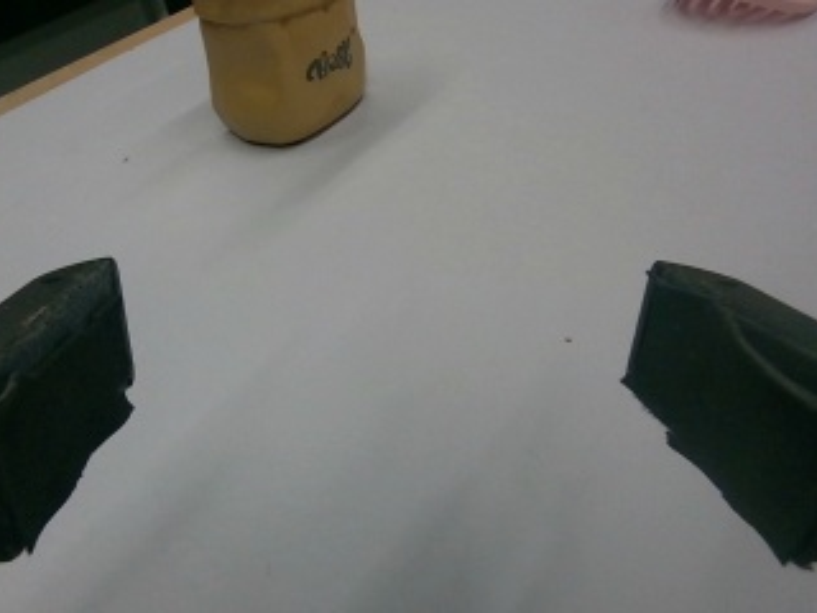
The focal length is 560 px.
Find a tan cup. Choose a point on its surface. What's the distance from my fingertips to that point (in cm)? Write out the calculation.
Where the fingertips would meet: pixel (391, 316), depth ~ 11.2 cm
Tan cup: pixel (282, 65), depth ~ 25.4 cm
Forward = object depth - fingertip depth = 25.4 - 11.2 = 14.2 cm
Right of the fingertips ~ -3.7 cm
Down from the fingertips ~ -11.3 cm
Total distance = sqrt(forward**2 + right**2 + down**2) = sqrt(14.2**2 + (-3.7)**2 + (-11.3)**2) = 18.5 cm
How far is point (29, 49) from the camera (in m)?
1.513
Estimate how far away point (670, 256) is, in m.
0.192
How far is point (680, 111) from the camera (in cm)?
25.3
